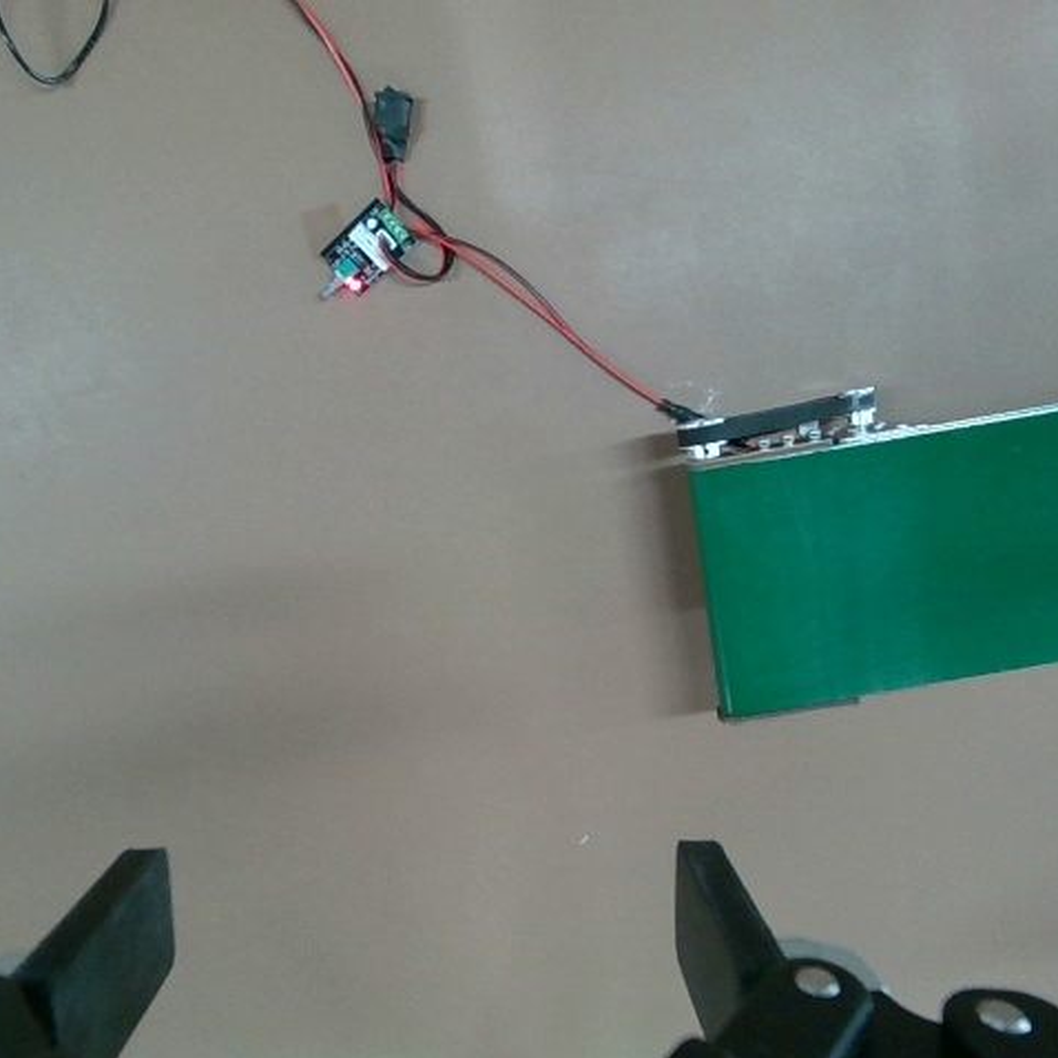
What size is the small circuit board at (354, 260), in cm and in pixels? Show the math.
Actual size ~ 6.5 cm
Endpoints: (321, 293), (398, 220)
Size in the image = sqrt((398 - 321)**2 + (293 - 220)**2) = 106 px
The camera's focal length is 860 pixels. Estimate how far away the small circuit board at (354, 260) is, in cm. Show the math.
Distance = focal length * actual size / size in the image = 860 * 6.5 / 106 = 52.7 cm
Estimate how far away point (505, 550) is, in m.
0.561
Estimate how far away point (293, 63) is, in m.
0.508
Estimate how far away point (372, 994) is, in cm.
62.1
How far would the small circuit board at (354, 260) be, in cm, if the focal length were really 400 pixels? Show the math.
Distance = focal length * actual size / size in the image = 400 * 6.5 / 106 = 24.5 cm
